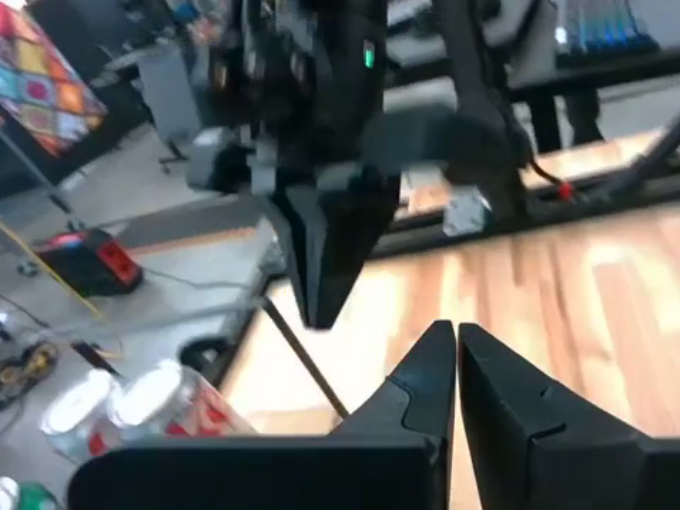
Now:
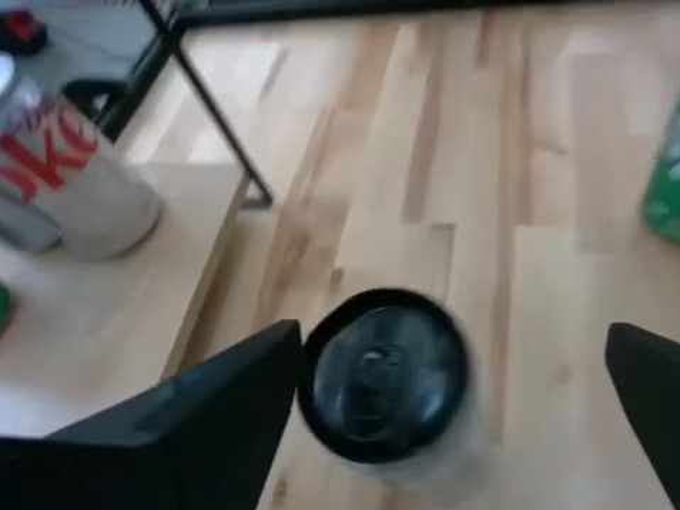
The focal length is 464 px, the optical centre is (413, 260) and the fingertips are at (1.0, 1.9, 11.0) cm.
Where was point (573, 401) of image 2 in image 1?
out of view
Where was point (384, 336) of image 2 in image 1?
out of view
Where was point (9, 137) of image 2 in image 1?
[175, 425]
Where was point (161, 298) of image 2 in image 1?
out of view
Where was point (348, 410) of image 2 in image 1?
out of view
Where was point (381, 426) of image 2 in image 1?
out of view
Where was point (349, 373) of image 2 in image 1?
out of view
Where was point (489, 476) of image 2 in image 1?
out of view
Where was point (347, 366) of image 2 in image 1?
out of view
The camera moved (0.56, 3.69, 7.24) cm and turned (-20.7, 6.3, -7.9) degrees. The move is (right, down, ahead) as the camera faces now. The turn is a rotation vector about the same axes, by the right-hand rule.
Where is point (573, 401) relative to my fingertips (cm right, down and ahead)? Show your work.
Match in image 1: out of view, so can't triangulate
Depth by eye ≈ 27.3 cm
Right of the camera = (x - centre x) · depth / focal length = (573 - 413) · 27.3 / 464 = 9.4 cm
Down from the camera = (y - centre y) · depth / focal length = (401 - 260) · 27.3 / 464 = 8.3 cm
Offset = (right, down, depth) - fingertips = (9.4, 8.3, 27.3) - (1.0, 1.9, 11.0) = (8.4, 6.4, 16.3) cm
Between the fingers? no
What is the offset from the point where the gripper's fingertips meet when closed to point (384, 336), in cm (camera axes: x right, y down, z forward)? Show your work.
Match in image 1: out of view, so can't triangulate
Depth by eye ≈ 14.5 cm
Right of the camera = (x - centre x) · depth / focal length = (384 - 413) · 14.5 / 464 = -0.9 cm
Down from the camera = (y - centre y) · depth / focal length = (336 - 260) · 14.5 / 464 = 2.4 cm
Offset = (right, down, depth) - fingertips = (-0.9, 2.4, 14.5) - (1.0, 1.9, 11.0) = (-1.9, 0.5, 3.5) cm
Between the fingers? no
